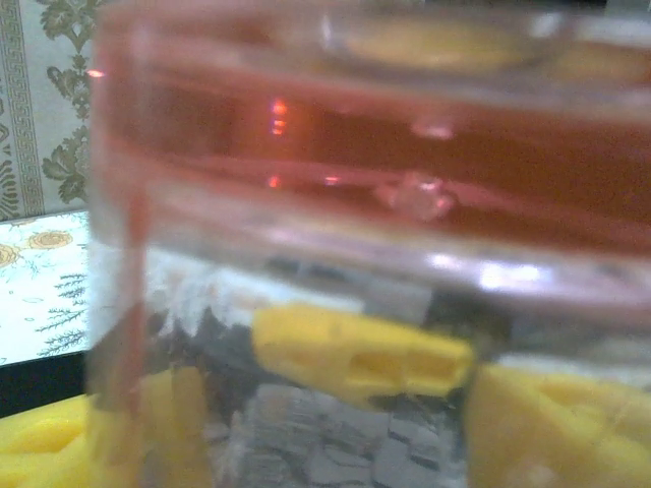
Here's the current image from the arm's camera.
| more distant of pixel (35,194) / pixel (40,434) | Pixel (35,194) |
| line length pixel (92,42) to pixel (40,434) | 13.9 inches |
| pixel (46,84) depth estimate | 12.2 inches |
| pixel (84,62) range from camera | 12.7 inches |
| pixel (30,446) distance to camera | 2.6 inches |
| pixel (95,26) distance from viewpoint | 12.5 inches |
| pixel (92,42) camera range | 12.6 inches |
